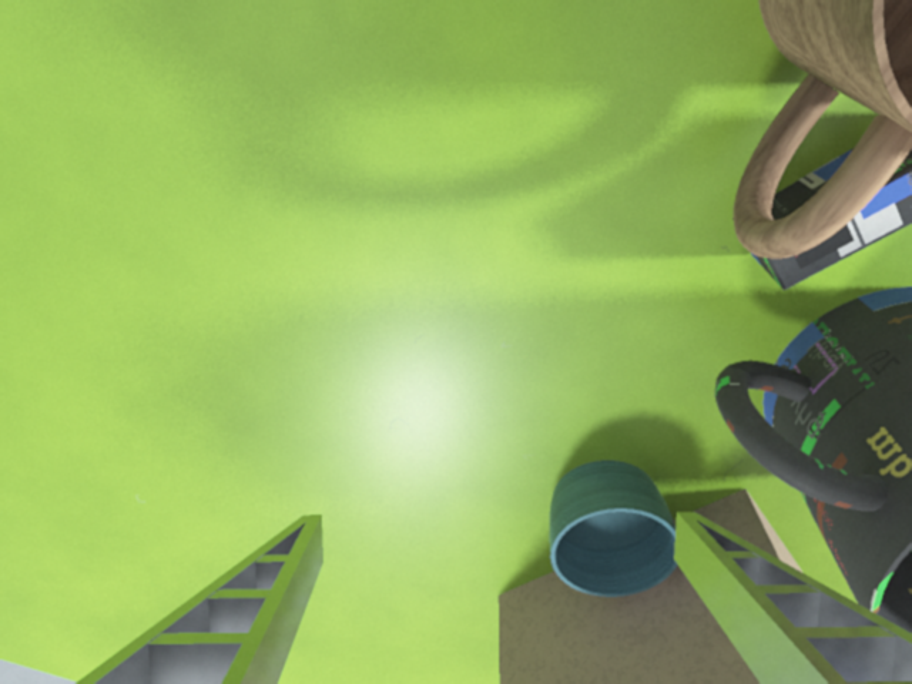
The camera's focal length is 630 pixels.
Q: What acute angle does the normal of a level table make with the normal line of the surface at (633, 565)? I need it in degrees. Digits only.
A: 87
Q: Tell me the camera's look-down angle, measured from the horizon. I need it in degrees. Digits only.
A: 59
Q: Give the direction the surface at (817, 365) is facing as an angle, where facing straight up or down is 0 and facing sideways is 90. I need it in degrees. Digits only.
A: 87
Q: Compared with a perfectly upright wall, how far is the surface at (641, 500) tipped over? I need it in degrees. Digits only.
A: 1
